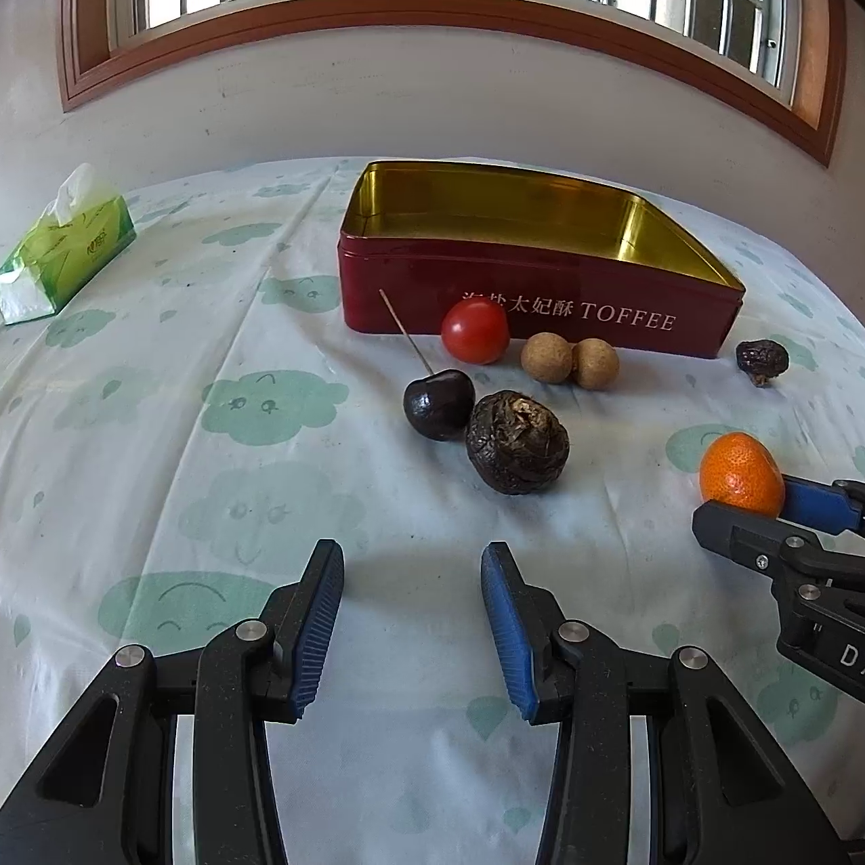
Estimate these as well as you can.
<question>If this shot were displayed mirrored, like a selfie preview, is the green tissue pack on the left or right of the dark cherry @ <439, 402>?</question>
<answer>right</answer>
<question>After a quarter turn to the right, which edge would the green tissue pack be closer to, the top or bottom?</question>
<answer>top</answer>
<question>With only the camera's flash lighting them and equally reflective surfaces, which should I tell someone will look brighter, the green tissue pack or the dark cherry @ <439, 402>?</question>
<answer>the dark cherry</answer>
<question>Going from the top of the image toward the bottom, which do you get to later: the green tissue pack or the dark cherry @ <439, 402>?</question>
<answer>the dark cherry</answer>
